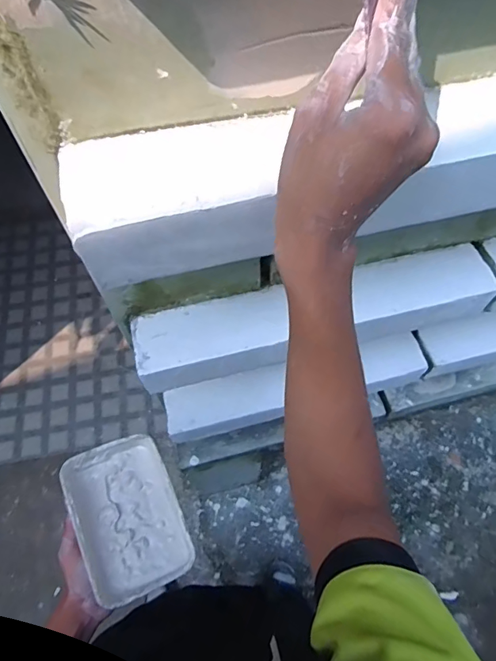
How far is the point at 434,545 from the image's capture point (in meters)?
1.467

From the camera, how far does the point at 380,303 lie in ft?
2.090

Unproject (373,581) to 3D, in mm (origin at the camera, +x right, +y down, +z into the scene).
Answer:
(83, 165, 287)

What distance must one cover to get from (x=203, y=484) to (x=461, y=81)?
1.386 m

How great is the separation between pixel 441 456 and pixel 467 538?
0.904ft

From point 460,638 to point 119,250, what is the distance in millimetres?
353

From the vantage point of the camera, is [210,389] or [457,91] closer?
[457,91]

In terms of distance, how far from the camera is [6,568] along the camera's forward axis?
1.400 m

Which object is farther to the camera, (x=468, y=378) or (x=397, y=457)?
(x=397, y=457)

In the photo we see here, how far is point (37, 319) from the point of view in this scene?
1.890 meters

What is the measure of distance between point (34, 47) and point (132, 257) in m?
0.156

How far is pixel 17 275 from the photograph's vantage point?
6.743 feet

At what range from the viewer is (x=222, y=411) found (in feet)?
2.728

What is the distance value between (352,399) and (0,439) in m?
1.653

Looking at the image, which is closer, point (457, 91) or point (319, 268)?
point (319, 268)

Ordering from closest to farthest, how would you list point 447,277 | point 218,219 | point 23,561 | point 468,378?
point 218,219, point 447,277, point 468,378, point 23,561

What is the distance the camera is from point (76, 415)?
1.658 meters

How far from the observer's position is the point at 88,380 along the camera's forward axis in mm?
1757

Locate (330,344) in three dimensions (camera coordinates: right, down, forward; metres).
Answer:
(0.058, 0.009, 0.305)

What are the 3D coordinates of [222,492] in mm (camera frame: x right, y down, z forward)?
(-86, 557, 1494)

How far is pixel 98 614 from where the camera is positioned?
1.596 feet

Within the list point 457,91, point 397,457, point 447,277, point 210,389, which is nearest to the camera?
point 457,91

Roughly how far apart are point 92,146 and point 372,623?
0.410m
